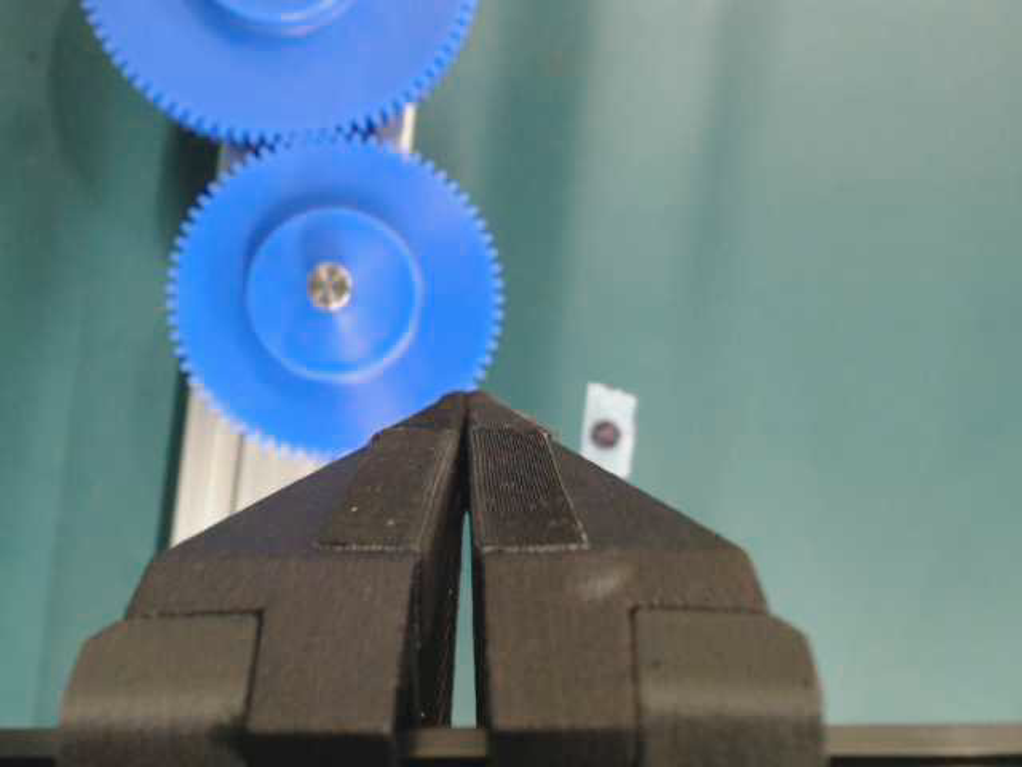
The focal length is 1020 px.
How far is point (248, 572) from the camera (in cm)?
9.2
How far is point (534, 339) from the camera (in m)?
0.357
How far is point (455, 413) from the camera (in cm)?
15.1
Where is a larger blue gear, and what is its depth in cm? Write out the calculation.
Location: (310, 379)
Edges: (183, 364), (477, 213)
Size in pixels = sqrt((477 - 183)^2 + (364 - 213)^2) = 331 px
Physical size: about 9.7 cm
Depth = focal length * physical size / size in pixels = 1020 * 9.7 / 331 = 29.9 cm
